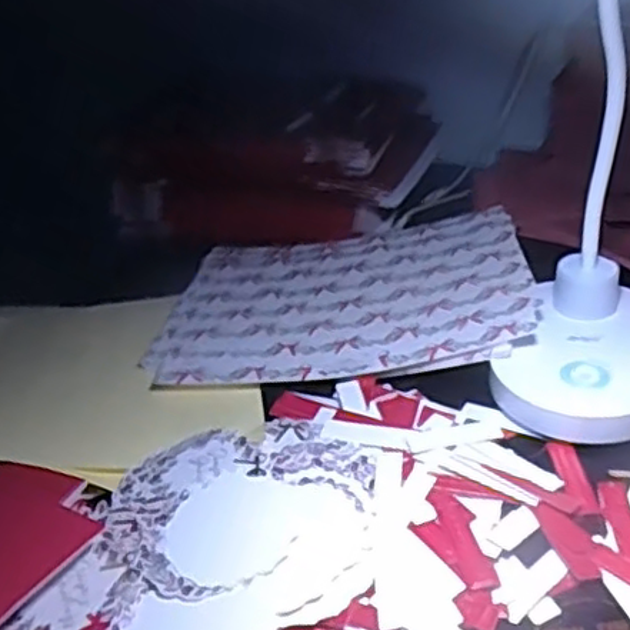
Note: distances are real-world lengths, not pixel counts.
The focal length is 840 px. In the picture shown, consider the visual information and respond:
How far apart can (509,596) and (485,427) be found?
0.417ft

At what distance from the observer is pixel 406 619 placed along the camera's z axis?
1.310ft

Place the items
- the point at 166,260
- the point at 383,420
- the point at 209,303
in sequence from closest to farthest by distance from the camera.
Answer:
1. the point at 383,420
2. the point at 209,303
3. the point at 166,260

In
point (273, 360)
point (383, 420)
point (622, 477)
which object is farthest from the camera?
point (273, 360)

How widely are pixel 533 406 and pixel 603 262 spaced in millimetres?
124

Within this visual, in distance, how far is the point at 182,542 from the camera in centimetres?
45.3

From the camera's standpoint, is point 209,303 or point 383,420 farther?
point 209,303

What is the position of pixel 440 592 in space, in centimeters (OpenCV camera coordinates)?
(6.1, 13.5, 41.0)

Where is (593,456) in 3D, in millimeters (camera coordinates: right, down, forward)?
(164, 83, 492)

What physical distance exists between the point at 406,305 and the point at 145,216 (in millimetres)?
288

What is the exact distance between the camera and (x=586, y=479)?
1.562 ft

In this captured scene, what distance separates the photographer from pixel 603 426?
49.9 cm

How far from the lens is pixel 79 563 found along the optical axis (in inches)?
17.78

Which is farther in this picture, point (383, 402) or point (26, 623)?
point (383, 402)

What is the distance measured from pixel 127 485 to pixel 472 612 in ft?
0.690

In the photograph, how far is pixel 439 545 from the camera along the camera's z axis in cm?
43.7

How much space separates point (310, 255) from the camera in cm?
71.6

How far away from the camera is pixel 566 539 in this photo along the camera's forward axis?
0.438 metres

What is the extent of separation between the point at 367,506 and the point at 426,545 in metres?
0.040

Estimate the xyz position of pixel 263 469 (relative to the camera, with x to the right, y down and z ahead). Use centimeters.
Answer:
(-2.9, 8.9, 48.6)

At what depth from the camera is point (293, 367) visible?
582 millimetres

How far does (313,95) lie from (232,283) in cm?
27.8

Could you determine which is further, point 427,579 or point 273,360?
point 273,360
